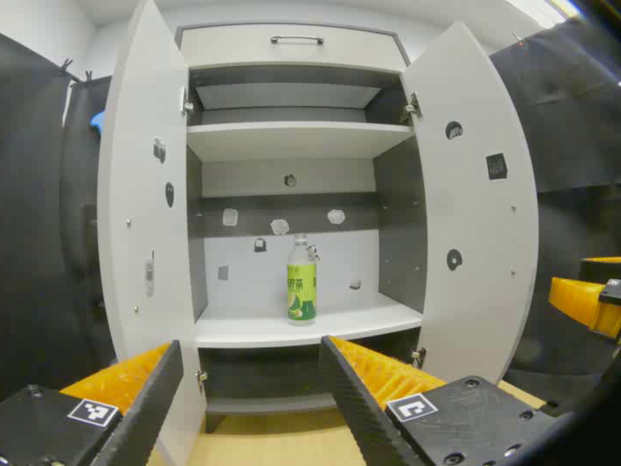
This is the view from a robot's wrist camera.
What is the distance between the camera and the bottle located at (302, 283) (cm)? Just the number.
53.7

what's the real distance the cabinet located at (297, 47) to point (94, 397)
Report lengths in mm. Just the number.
630

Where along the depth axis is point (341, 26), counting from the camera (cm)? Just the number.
46.6

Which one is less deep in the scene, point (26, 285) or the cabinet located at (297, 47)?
cabinet located at (297, 47)

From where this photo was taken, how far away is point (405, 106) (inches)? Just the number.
20.3

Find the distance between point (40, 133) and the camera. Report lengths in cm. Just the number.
55.2

